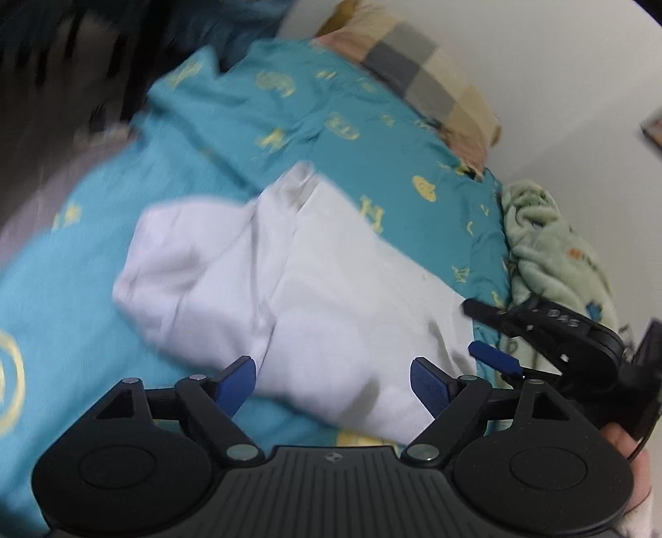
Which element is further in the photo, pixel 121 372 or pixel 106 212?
pixel 106 212

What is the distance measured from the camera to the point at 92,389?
0.471 ft

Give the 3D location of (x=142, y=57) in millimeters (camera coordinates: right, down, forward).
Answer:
(-492, -594, 501)

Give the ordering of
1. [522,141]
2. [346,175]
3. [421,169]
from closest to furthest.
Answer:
[346,175] → [421,169] → [522,141]

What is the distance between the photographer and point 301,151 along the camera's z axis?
36.0 centimetres

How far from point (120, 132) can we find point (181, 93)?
0.560 metres

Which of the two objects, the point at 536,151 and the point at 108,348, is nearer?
the point at 108,348

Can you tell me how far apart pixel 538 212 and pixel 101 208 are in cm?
103.0

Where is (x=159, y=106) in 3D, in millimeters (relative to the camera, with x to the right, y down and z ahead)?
(-229, -240, 303)

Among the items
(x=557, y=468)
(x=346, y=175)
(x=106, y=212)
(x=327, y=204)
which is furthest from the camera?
(x=346, y=175)

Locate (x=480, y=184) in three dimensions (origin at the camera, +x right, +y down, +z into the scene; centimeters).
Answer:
(48.3, -34.6, 89.8)

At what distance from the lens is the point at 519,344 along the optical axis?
0.465 m

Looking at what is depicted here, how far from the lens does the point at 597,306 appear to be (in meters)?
0.460

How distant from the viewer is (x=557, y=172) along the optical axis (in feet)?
3.526

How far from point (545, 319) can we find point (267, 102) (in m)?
0.440

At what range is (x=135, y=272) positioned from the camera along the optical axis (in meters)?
0.172

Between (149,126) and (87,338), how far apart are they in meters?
0.235

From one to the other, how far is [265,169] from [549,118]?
1487 mm

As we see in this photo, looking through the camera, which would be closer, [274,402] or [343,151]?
[274,402]

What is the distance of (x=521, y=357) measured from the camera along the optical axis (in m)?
0.443

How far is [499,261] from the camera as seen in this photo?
2.273 ft

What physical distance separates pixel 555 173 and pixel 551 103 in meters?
0.350

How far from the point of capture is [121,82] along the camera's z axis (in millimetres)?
706
